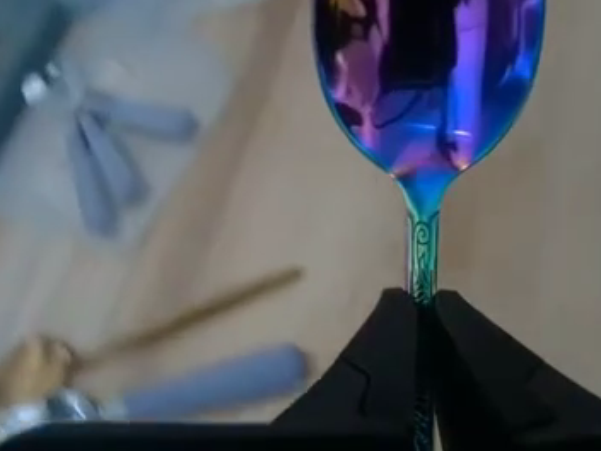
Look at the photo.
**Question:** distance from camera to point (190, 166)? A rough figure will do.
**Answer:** 32 cm

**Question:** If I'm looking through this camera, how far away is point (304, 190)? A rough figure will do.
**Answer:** 26 cm

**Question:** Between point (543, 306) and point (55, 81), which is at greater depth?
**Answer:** point (55, 81)

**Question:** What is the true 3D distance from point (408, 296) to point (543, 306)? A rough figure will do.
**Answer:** 10 cm

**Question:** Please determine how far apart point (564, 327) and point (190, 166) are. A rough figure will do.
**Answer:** 22 cm

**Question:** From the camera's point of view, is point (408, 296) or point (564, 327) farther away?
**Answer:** point (564, 327)

